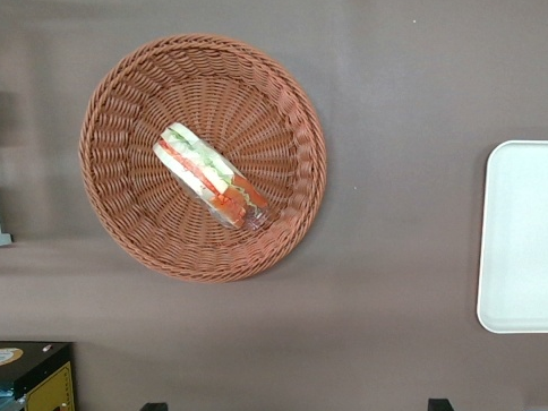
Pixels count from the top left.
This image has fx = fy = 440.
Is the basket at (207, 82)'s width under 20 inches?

Yes

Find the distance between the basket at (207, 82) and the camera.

21.6 inches or so.

